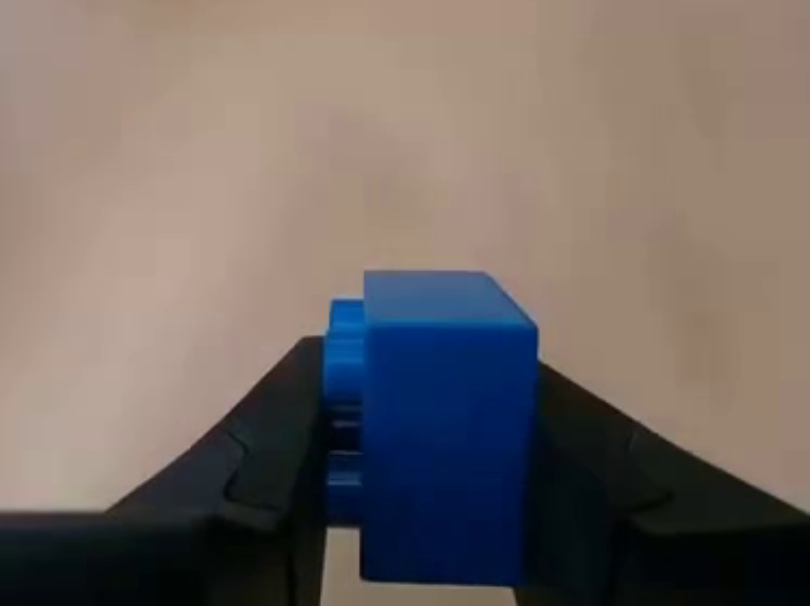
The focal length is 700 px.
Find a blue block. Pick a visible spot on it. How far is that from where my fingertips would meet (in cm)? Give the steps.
Where the fingertips would meet: pixel (400, 379), depth ≈ 11.0 cm
Blue block: pixel (447, 327), depth ≈ 7.6 cm
Forward = object depth − fingertip depth = 7.6 − 11.0 = -3.4 cm
Right of the fingertips ≈ 0.2 cm
Down from the fingertips ≈ -1.1 cm
Straight-line distance = √(forward² + right² + down²) = √((-3.4)² + 0.2² + (-1.1)²) = 3.6 cm
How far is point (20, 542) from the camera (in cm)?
3.5
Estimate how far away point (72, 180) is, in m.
0.212
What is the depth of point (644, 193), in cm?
20.9
